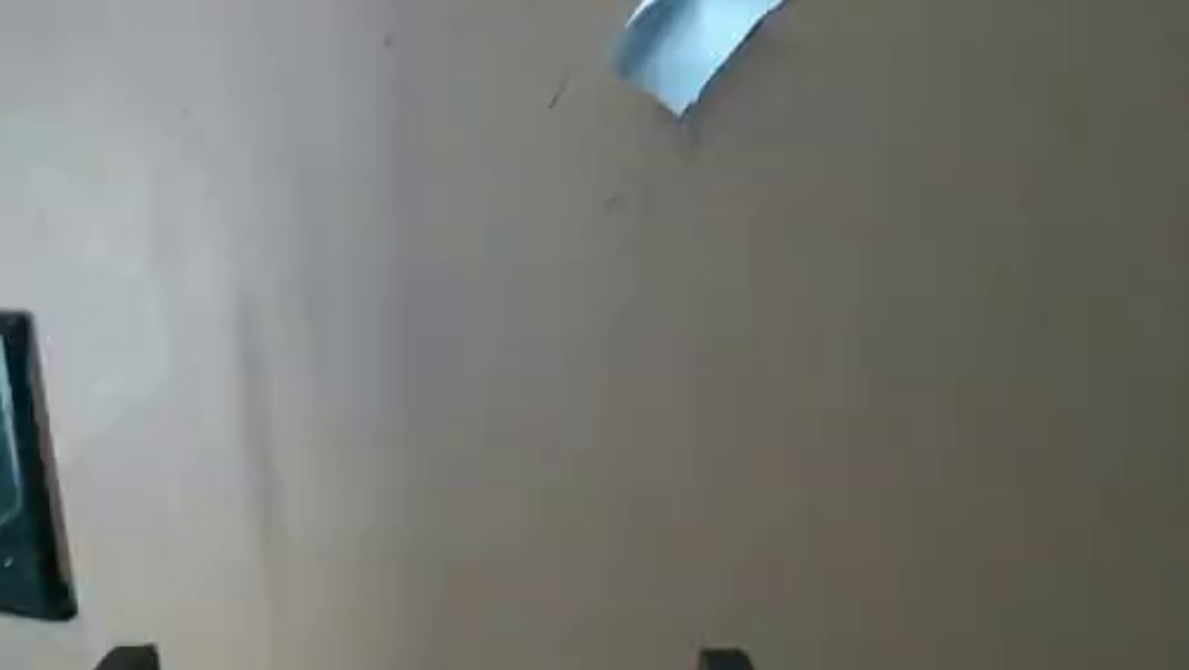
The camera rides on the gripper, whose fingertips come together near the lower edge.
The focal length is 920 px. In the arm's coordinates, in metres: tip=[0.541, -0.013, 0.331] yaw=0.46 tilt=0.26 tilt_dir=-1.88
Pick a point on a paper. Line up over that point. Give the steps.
Paper: pixel (685, 27)
Where the gripper would land: (585, 259)
Gap right in the picture ≈ 0.043 m
Gap up in the picture ≈ 0.110 m
Picture right, in the arm's axes = (cos(yaw), sin(yaw)) = (cos(0.46), sin(0.46)) = (0.896, 0.444)
Picture up, in the arm's axes = (-sin(yaw), cos(yaw)) = (-0.444, 0.896)
Move = gap right × picture right + gap up × picture up = 0.043 × (0.896, 0.444) + 0.110 × (-0.444, 0.896) = (-0.010, 0.118) m
Target = tip + move = (0.541, -0.013) + (-0.010, 0.118) = (0.531, 0.105) m
Distance to move = √((-0.010)² + 0.118²) = 0.118 m
Lined up before moving (within 0.02 m)? 0.118 ≥ 0.02, so no
